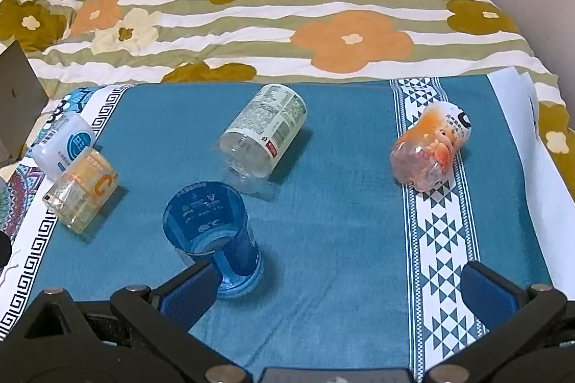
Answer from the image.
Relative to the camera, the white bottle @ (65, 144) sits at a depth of 14.6 in.
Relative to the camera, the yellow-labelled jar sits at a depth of 12.9 in.
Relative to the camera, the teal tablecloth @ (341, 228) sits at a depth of 14.1 in.
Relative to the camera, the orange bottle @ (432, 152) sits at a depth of 13.5 in.
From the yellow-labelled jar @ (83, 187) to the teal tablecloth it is 10.5 in.
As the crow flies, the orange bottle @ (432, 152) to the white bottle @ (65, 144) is 16.2 in.
